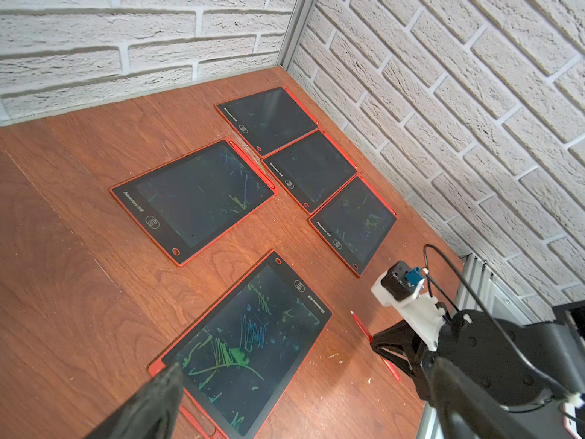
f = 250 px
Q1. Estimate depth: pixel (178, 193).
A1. 41.0 centimetres

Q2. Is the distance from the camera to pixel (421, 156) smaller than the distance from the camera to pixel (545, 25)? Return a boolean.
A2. false

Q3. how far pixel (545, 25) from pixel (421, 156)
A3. 27.5 centimetres

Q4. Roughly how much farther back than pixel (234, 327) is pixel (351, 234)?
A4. 15.7 centimetres

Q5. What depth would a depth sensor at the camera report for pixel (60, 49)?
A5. 37.0 centimetres

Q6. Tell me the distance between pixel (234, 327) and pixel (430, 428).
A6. 34.3 centimetres

